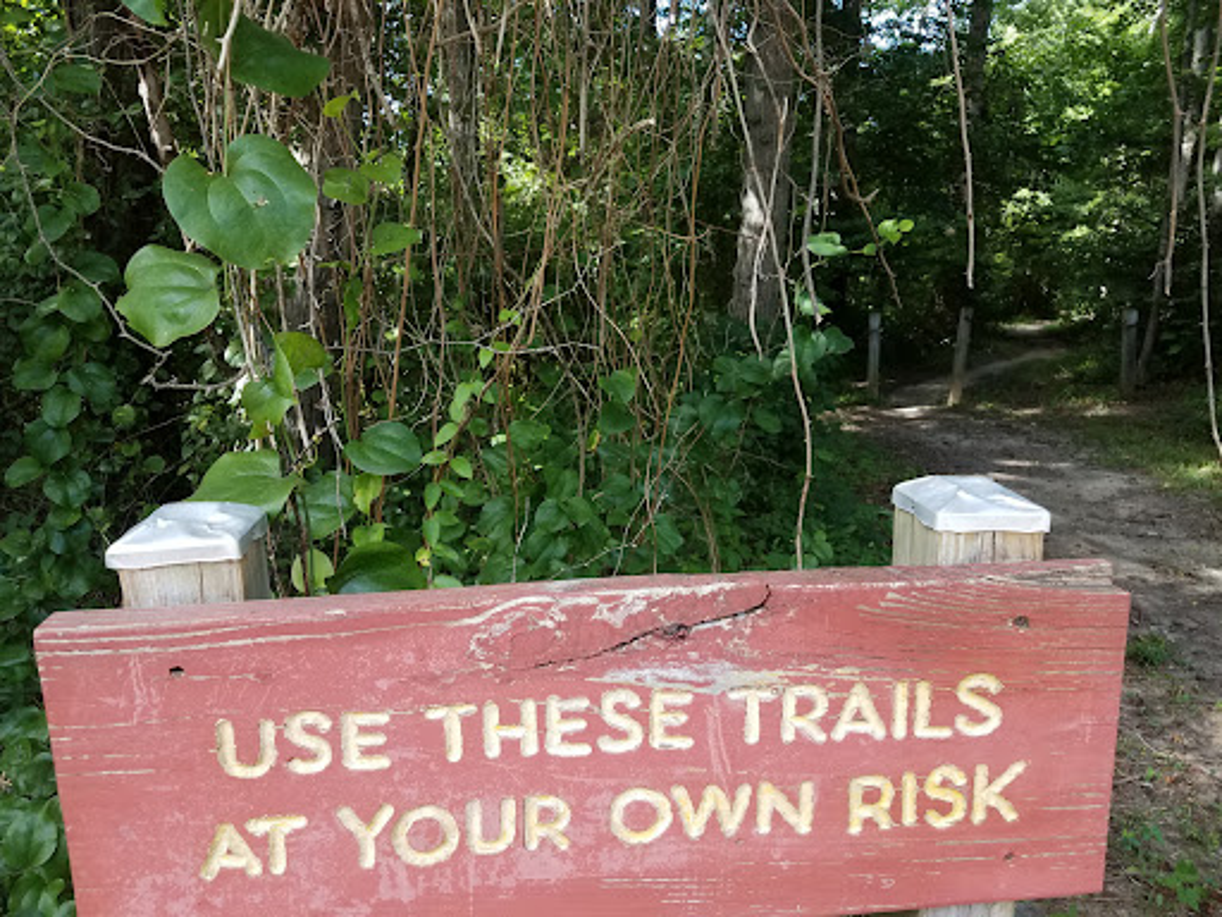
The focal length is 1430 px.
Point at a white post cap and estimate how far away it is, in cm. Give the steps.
Position in the image: (187, 536)
Edges: (106, 552), (266, 519)
Size in the image = √((266 - 106)² + (552 - 519)²) = 163 px
Real size ≈ 10.3 cm
Distance = focal length × real size / size in the image = 1430 × 10.3 / 163 = 90.4 cm
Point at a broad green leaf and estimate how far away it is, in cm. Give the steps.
Position in the image: (244, 204)
Edges: (163, 187), (313, 216)
Size in the image = √((313 - 163)² + (216 - 187)²) = 153 px
Real size ≈ 9.3 cm
Distance = focal length × real size / size in the image = 1430 × 9.3 / 153 = 86.9 cm
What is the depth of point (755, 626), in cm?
89.4
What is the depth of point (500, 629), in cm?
87.8
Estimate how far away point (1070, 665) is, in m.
0.925
